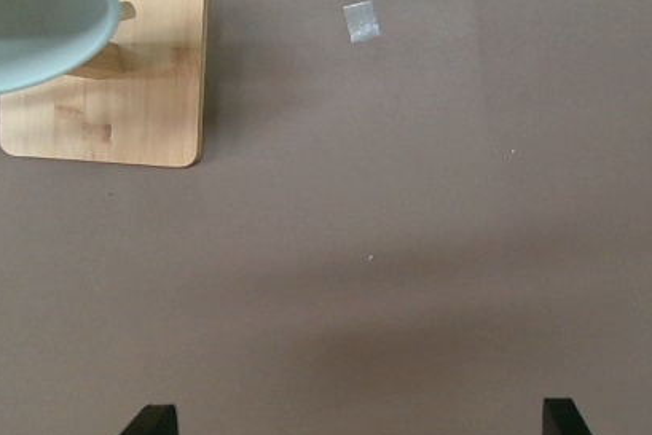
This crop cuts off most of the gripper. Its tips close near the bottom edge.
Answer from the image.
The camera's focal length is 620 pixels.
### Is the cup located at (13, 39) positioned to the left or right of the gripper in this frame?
left

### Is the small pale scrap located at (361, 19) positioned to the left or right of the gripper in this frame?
left

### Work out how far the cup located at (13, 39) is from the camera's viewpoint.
27.0cm

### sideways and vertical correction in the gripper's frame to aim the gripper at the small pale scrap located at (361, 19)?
left by 2.5cm; up by 16.4cm

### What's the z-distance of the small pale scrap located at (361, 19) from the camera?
50.4cm

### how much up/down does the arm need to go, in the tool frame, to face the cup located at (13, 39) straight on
up by 11.6cm

